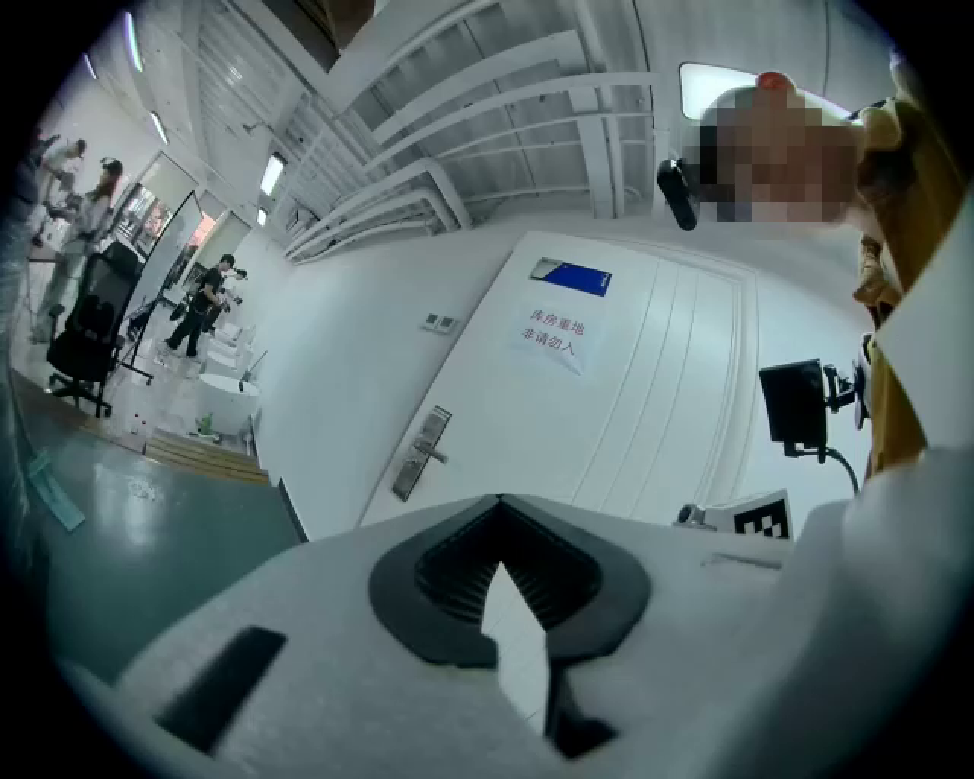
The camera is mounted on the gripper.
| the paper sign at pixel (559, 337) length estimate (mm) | 279 |
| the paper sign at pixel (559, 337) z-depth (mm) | 729 |
